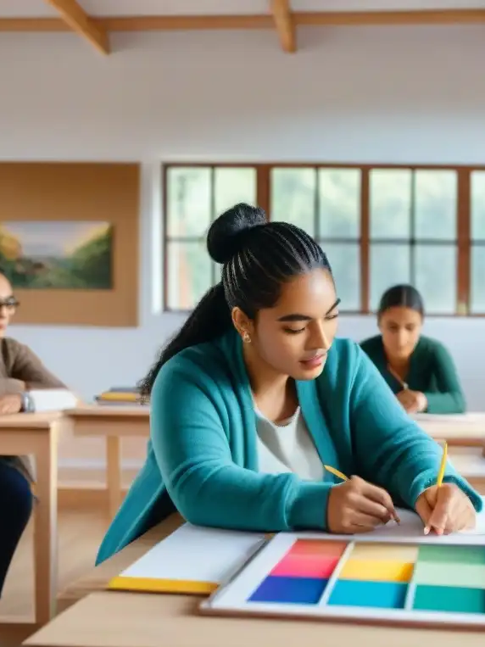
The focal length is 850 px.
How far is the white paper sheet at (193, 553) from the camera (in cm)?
107.7
